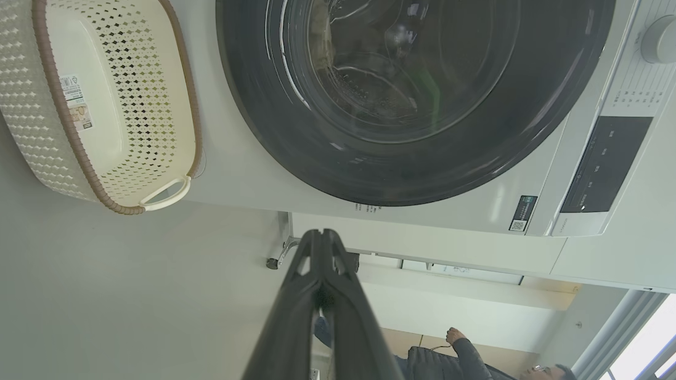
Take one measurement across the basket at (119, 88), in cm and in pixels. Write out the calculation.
Physical span ≈ 24.5 cm
Endpoints: (4, 116), (190, 72)
Span in the image = √((190 − 4)² + (116 − 72)²) = 191 px
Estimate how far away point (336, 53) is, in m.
0.484
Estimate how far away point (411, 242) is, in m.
1.356
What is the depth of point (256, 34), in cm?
41.1
